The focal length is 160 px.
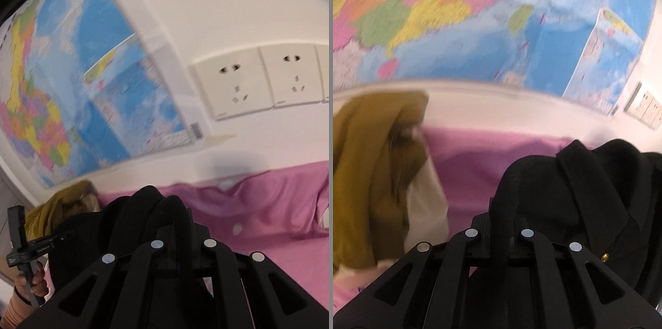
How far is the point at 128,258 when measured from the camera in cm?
7.2

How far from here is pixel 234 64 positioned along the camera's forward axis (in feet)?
0.49

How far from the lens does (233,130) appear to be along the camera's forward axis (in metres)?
0.21

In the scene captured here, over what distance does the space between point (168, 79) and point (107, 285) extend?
0.733ft

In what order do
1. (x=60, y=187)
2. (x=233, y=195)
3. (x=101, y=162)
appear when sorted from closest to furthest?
(x=233, y=195) < (x=101, y=162) < (x=60, y=187)

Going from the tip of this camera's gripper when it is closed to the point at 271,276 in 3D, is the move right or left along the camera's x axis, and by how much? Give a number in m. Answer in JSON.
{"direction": "right", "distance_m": 0.035}

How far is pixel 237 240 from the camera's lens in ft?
0.92

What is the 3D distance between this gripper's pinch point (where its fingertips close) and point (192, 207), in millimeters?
200

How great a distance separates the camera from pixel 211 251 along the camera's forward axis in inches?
2.78

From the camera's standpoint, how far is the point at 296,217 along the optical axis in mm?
215

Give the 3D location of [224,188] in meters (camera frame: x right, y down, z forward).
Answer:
(0.110, 0.044, 0.271)

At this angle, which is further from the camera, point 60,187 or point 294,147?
point 60,187

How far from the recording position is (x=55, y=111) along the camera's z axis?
0.28m

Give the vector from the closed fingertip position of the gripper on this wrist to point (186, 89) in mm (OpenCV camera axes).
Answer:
(13, -148, 70)

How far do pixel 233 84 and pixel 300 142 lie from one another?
0.473 ft

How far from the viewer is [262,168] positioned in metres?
0.24

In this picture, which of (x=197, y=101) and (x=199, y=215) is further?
(x=199, y=215)

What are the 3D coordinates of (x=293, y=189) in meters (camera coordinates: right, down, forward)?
(0.236, 0.044, 0.212)

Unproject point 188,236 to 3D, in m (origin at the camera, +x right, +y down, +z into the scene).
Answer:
(0.013, 0.042, 0.084)

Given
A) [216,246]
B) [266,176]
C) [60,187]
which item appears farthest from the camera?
[60,187]

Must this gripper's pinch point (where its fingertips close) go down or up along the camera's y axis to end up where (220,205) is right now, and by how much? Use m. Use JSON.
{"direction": "down", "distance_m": 0.035}

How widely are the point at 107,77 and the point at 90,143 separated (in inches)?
6.55

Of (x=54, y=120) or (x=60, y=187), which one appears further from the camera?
(x=60, y=187)

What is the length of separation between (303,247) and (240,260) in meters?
0.22

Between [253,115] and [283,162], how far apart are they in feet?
0.35

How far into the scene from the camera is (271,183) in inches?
8.99

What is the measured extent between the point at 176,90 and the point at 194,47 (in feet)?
0.22
